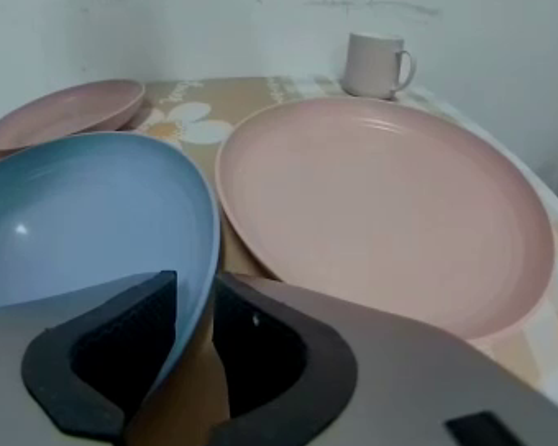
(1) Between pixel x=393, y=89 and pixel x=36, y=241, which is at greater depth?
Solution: Pixel x=393, y=89
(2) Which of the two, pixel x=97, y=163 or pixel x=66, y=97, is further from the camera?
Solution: Pixel x=66, y=97
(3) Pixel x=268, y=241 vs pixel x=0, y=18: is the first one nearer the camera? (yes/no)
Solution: Yes
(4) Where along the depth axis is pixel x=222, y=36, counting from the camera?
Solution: 14.0 inches
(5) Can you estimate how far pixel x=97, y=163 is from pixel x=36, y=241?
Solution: 3.2 inches
